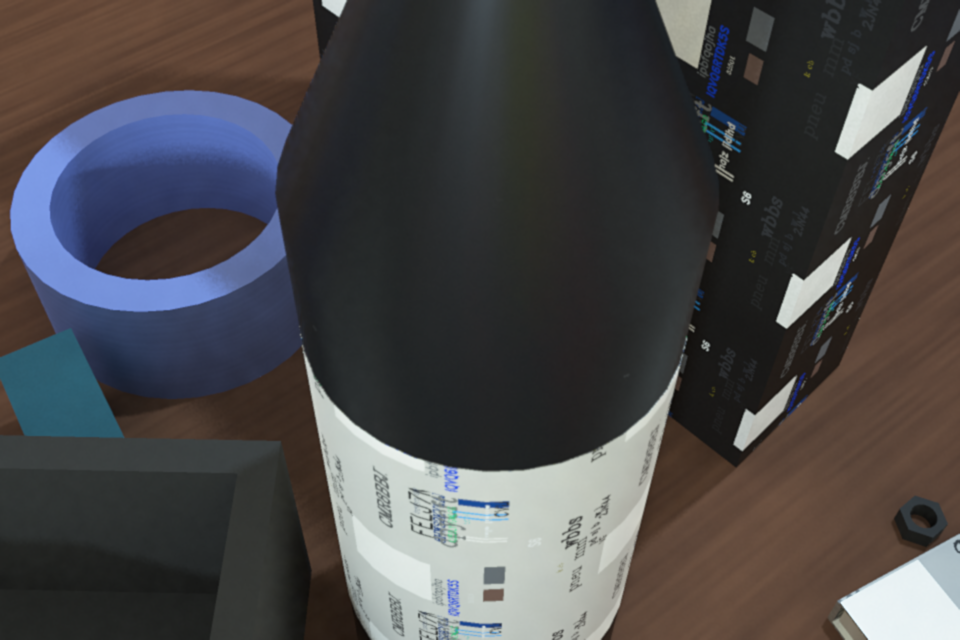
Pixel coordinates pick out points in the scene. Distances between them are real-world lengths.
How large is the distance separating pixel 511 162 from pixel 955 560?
0.247 meters

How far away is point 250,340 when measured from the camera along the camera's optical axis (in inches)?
15.06

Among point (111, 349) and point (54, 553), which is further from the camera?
point (111, 349)

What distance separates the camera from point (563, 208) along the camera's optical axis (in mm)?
167

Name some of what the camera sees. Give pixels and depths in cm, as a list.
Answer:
- nut (927, 513): 36.6 cm

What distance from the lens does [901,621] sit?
334 millimetres

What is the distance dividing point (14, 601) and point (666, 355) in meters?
0.236

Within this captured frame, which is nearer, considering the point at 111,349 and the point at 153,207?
the point at 111,349

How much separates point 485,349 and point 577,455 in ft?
0.130

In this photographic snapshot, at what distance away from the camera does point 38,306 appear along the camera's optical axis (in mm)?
417

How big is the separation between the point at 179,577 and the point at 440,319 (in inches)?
7.79

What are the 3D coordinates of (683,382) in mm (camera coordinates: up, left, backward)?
(-20, -65, -372)

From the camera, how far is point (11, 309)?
0.416m

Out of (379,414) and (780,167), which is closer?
(379,414)

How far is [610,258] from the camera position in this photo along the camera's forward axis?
17.4 centimetres

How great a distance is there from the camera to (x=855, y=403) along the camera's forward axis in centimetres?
39.5

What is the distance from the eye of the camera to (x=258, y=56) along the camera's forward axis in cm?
50.2

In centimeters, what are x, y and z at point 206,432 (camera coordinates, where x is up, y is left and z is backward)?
(-3.7, 9.1, -38.5)
